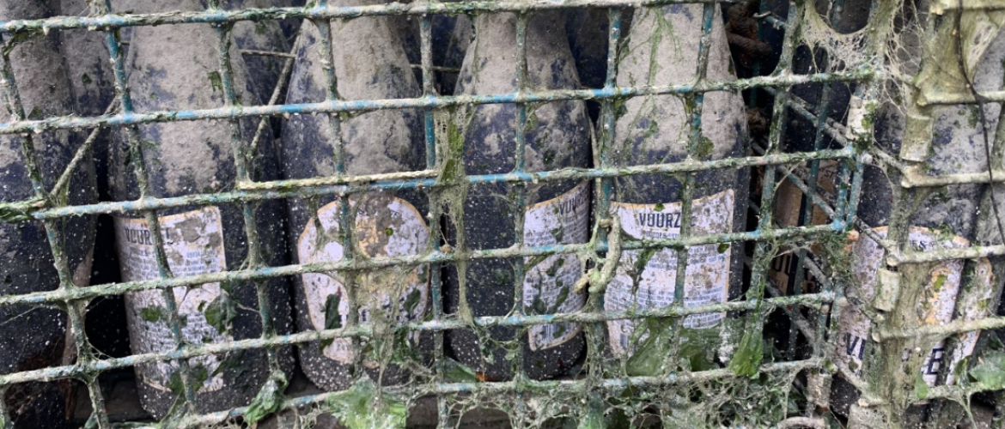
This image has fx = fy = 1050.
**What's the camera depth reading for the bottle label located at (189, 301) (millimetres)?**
Its depth is about 616 mm.

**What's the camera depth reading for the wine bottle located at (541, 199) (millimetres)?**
Its depth is about 622 mm.

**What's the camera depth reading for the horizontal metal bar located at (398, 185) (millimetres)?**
Its depth is about 529 mm.

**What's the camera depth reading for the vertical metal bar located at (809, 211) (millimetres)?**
Its depth is about 624 mm.

